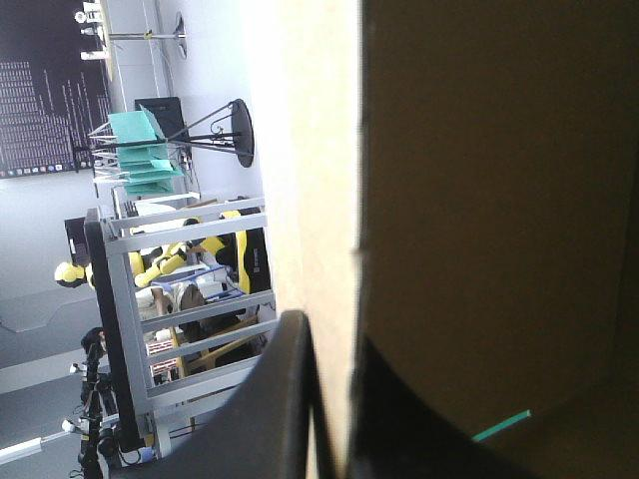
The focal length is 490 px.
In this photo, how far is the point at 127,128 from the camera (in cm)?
383.2

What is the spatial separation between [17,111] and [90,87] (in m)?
0.665

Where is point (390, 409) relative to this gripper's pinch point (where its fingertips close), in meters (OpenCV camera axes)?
(0.010, -0.002, -0.046)

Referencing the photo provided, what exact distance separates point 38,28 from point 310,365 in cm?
540.8

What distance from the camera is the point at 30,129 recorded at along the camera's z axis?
462.1 cm

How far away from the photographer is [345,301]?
78 mm

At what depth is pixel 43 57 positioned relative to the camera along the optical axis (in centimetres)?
459.6

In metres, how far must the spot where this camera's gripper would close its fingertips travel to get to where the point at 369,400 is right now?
0.043

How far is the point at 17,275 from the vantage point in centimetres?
471.2

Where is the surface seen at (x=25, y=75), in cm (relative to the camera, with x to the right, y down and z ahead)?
(-264.5, -127.7, 455.4)

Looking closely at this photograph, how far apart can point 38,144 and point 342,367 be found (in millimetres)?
5306

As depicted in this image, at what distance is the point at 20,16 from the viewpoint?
4.489 meters

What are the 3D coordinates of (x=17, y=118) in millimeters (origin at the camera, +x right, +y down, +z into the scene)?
(-2726, -887, 4568)

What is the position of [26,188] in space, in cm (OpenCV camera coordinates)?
(-269.8, -25.1, 465.9)

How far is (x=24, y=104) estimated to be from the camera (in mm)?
4577

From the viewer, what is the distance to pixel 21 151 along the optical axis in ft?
15.148

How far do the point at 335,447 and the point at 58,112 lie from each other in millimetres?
5309

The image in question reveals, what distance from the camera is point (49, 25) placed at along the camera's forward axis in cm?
458.8

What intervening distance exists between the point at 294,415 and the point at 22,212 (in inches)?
210.52
